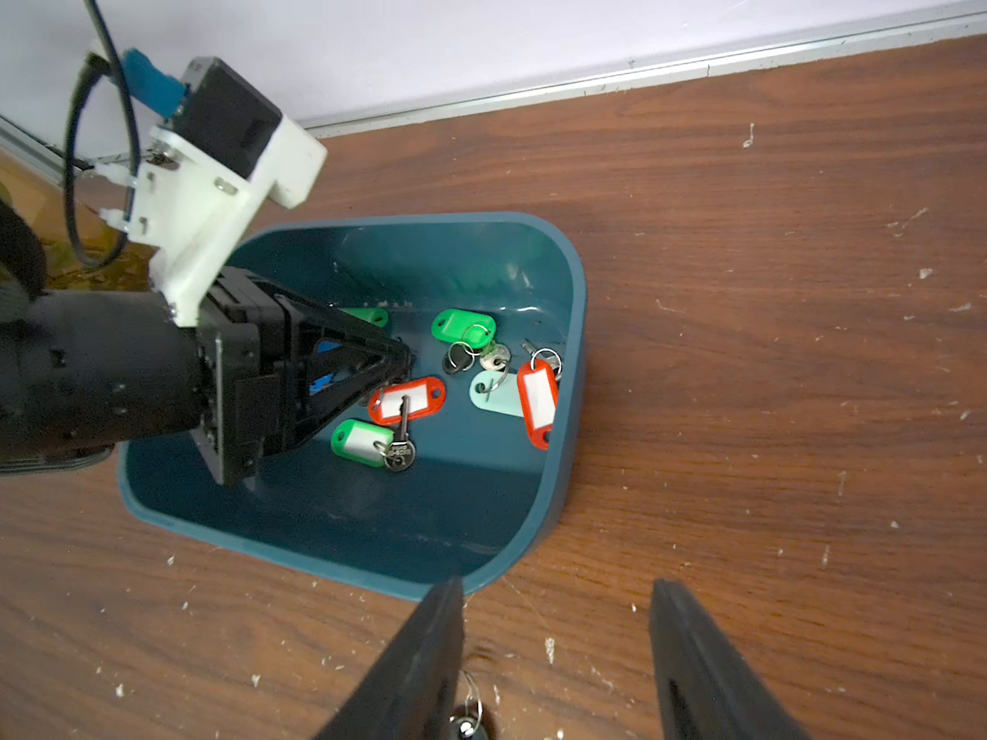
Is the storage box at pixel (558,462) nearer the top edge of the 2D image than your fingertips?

Yes.

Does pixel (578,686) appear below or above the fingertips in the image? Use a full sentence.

In the image, pixel (578,686) is below the fingertips.

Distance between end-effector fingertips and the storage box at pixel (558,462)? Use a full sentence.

The Euclidean distance from the gripper fingertips to the storage box at pixel (558,462) is 7.0 centimetres.

